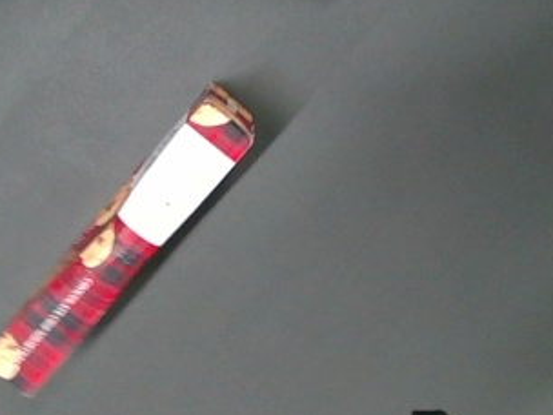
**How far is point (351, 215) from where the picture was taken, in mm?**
531 mm.

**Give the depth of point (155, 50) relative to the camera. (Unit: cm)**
49.7 cm.

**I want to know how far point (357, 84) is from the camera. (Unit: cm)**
50.5 cm.

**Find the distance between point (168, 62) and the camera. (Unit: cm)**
49.9 cm.

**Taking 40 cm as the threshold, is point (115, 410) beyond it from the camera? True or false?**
True.

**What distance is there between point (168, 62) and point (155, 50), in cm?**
1.3 cm.

